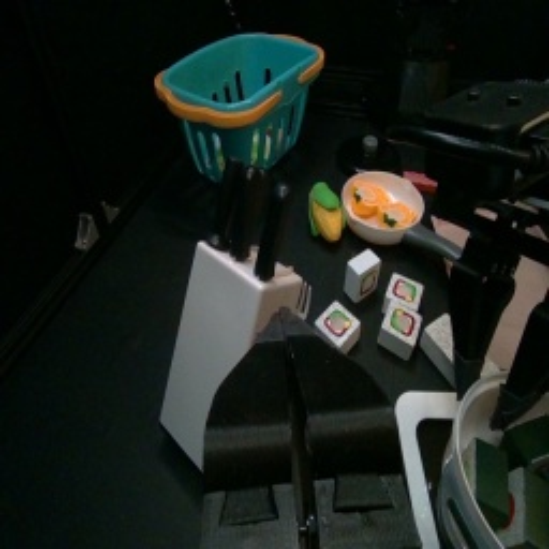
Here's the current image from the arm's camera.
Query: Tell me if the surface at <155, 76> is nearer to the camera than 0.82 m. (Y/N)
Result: Y
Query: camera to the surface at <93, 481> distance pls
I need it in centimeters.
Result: Around 26.9 cm.
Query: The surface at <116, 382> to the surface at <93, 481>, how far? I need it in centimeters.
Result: Straight line: 7.0 cm.
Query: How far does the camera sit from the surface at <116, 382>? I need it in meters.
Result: The depth is 0.319 m.
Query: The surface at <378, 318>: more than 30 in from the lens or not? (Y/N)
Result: N
